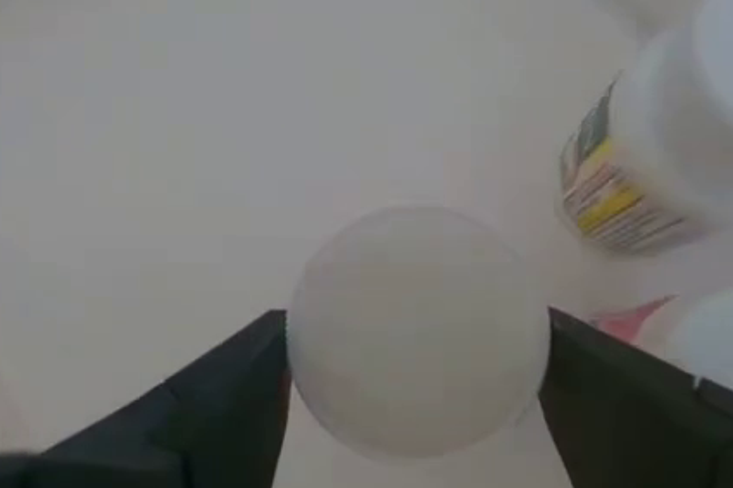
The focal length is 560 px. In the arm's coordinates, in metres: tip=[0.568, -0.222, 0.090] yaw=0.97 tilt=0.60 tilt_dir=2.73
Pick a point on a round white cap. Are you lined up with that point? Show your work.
Round white cap: at (416, 312)
Where the gripper would land, going straight down: (415, 335)
Gap right in the image ≈ 0.001 m
Gap up in the image ≈ 0.002 m
Image right, in the arm's axes = (cos(yaw), sin(yaw)) = (cos(0.97), sin(0.97)) = (0.565, 0.825)
Image up, in the arm's axes = (-sin(yaw), cos(yaw)) = (-0.825, 0.565)
Move = gap right × image right + gap up × image up = 0.001 × (0.565, 0.825) + 0.002 × (-0.825, 0.565) = (-0.001, 0.002) m
Goal = tip + move = (0.568, -0.222) + (-0.001, 0.002) = (0.567, -0.220) m
Distance to move = √((-0.001)² + 0.002²) = 0.002 m
Lined up (within 0.02 m)? 0.002 < 0.02, so yes
